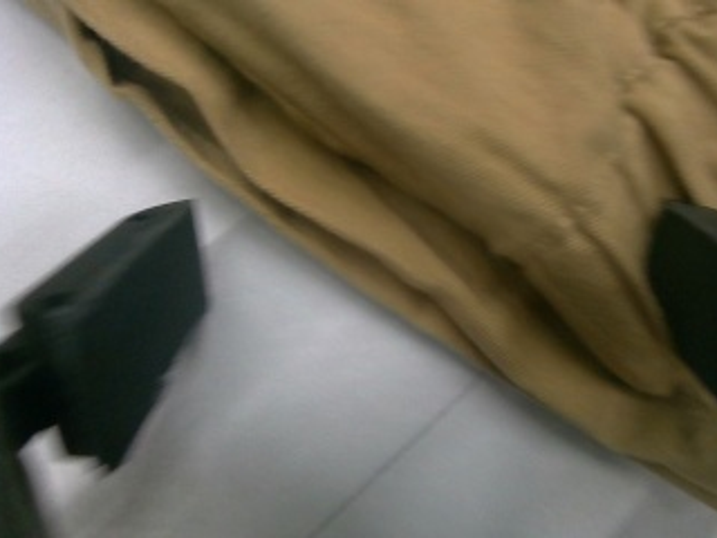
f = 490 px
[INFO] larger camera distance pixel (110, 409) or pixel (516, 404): Pixel (516, 404).
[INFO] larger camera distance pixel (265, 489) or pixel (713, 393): Pixel (265, 489).
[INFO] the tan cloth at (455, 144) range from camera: 7.6 cm.
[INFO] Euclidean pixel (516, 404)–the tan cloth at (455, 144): 5.1 cm.
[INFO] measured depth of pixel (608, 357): 7.9 cm.
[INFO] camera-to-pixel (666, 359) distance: 7.6 cm.
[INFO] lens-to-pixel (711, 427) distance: 7.5 cm.
